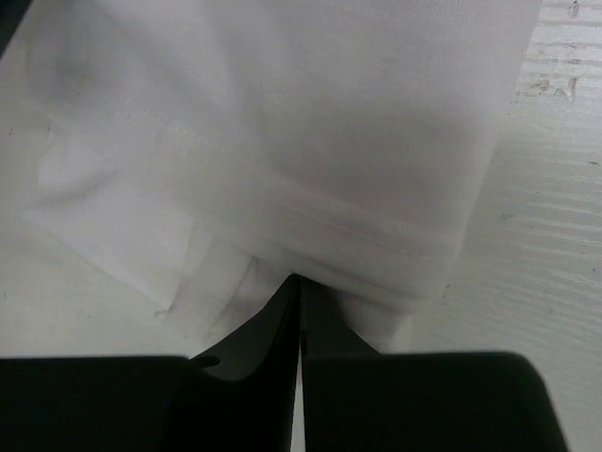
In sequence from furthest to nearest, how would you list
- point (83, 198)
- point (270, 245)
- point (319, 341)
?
point (83, 198) → point (270, 245) → point (319, 341)

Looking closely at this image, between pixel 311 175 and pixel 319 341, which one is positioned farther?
pixel 311 175

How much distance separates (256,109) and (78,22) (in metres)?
0.089

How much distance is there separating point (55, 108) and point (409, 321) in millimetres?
177

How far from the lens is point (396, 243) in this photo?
5.33 inches

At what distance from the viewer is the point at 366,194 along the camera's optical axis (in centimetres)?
13.6

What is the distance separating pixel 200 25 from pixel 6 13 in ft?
0.217

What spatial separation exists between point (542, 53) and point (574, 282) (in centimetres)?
6.7

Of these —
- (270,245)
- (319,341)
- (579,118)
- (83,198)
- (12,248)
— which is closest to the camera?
(319,341)

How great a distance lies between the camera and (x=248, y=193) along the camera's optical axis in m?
0.153

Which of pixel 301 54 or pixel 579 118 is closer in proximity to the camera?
pixel 579 118

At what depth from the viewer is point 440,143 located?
0.404ft

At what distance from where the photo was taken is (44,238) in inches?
8.57

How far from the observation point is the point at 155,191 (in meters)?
0.170

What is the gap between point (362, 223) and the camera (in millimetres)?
138

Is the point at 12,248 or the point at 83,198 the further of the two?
the point at 12,248

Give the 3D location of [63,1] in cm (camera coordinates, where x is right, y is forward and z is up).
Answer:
(-9.7, 16.9, 9.2)

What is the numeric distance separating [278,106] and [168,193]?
0.061 metres

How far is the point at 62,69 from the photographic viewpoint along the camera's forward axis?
0.178 m

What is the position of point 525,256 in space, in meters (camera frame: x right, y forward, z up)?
(0.069, 0.122, -0.009)

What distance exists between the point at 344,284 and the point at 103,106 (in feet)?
0.407

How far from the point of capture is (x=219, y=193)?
0.519ft

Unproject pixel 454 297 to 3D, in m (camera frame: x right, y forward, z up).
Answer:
(0.051, 0.134, -0.024)
